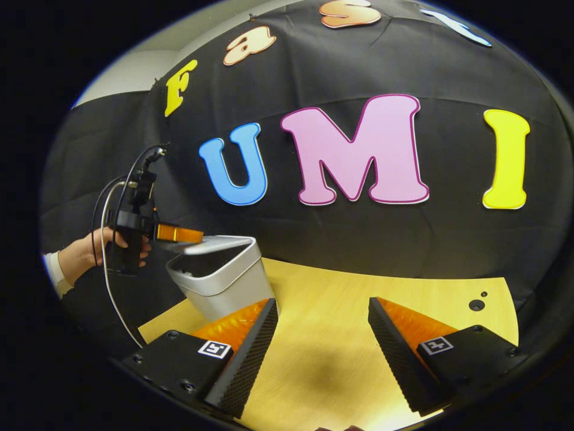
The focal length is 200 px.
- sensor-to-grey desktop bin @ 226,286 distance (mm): 364
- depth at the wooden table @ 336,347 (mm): 363
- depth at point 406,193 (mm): 393
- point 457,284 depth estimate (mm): 413
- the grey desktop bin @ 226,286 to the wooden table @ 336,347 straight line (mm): 323
